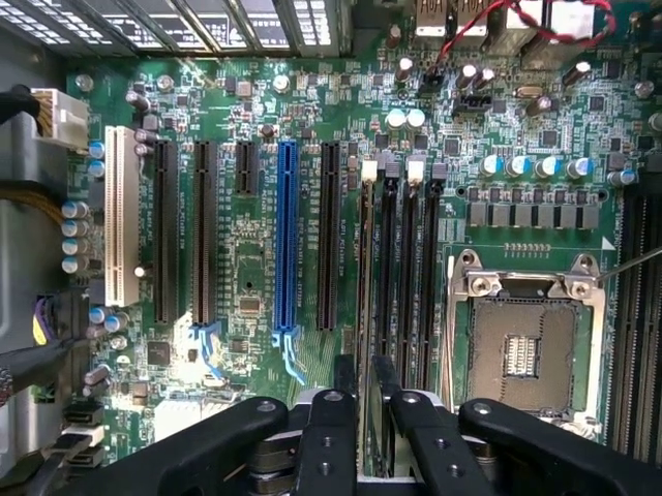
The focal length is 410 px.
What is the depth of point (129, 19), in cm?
16.9
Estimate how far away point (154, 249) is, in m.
0.196
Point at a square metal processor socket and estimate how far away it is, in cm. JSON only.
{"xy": [522, 346], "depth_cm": 19.6}
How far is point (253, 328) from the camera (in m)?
0.204
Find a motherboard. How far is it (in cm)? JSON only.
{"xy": [249, 280], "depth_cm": 20.3}
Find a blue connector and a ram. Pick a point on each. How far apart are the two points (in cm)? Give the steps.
Blue connector: pixel (284, 238), depth ~ 19.4 cm
Ram: pixel (366, 290), depth ~ 19.8 cm
Difference in the image plane ~ 4.7 cm
Depth difference = 19.8 - 19.4 = 0.4 cm
Total distance = sqrt(difference in the image plane**2 + depth difference**2) = sqrt(4.7**2 + 0.4**2) = 4.7 cm
